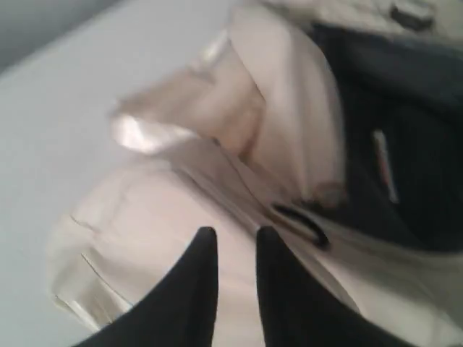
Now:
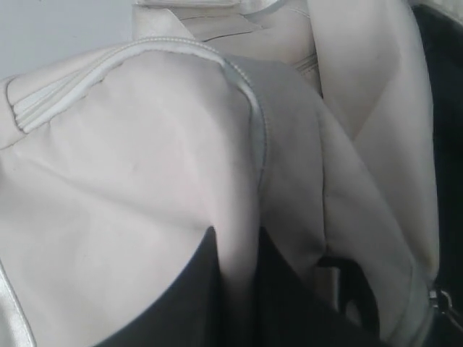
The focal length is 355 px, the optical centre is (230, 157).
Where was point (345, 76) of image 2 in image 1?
[267, 79]
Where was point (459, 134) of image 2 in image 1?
[376, 81]
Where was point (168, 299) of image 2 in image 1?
on the gripper
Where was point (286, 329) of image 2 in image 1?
on the gripper
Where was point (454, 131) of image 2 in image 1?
[372, 80]
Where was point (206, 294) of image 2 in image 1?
on the gripper
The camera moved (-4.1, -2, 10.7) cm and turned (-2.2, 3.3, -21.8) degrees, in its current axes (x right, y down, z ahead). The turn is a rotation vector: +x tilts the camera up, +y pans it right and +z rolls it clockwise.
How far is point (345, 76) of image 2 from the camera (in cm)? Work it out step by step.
Same point in image 1: (267, 79)
Lens distortion: small
With the camera's turn undone = (267, 79) rotated by (2.2, -3.3, 21.8) degrees = (276, 81)
Disparity in x = 276 − 345 = -69 px
Pixels from centre = 276 − 230 = 46 px
Depth = (focal length × move right − pixels from centre × move ahead) / disparity = (355 × (-4.1) − 46 × 10.7) / (-69) = (-1455.5 − 492.2) / (-69) = -1947.7 / (-69) = 28.2 cm
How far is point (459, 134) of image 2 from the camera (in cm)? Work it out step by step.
Same point in image 1: (376, 81)
Lens distortion: small
With the camera's turn undone = (376, 81) rotated by (2.2, -3.3, 21.8) degrees = (374, 124)
Disparity in x = 374 − 459 = -85 px
Pixels from centre = 374 − 230 = 144 px
Depth = (focal length × move right − pixels from centre × move ahead) / disparity = (355 × (-4.1) − 144 × 10.7) / (-85) = (-1455.5 − 1540.8) / (-85) = -2996.3 / (-85) = 35.3 cm
